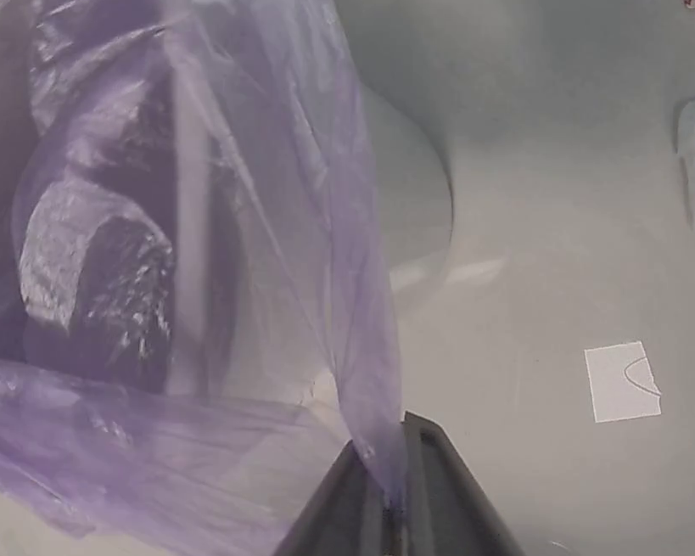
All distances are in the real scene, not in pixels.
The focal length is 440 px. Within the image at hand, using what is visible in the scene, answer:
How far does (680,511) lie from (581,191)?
236 mm

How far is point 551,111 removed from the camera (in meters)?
0.261

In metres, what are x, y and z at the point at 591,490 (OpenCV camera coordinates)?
(0.166, 0.155, 0.271)

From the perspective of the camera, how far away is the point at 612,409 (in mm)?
261

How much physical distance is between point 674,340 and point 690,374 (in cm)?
2.6

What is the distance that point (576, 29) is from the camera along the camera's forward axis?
0.243m

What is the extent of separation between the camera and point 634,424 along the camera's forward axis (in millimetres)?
254

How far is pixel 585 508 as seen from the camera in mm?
273

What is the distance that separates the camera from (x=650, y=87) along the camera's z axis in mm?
225

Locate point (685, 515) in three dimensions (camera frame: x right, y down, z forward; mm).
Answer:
(225, 175, 237)

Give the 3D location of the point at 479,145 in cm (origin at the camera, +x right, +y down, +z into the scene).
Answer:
(9.2, -9.2, 28.8)

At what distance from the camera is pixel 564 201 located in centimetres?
26.4

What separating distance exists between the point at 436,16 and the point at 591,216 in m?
0.188

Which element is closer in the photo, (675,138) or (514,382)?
(675,138)

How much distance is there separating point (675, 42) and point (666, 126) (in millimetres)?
60

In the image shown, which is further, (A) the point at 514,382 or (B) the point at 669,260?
(A) the point at 514,382

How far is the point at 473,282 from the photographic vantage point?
303mm

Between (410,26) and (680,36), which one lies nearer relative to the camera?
(680,36)

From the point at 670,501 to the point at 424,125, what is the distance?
0.324 meters

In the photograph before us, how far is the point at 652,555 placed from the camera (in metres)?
0.249

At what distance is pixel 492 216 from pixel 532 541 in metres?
0.246
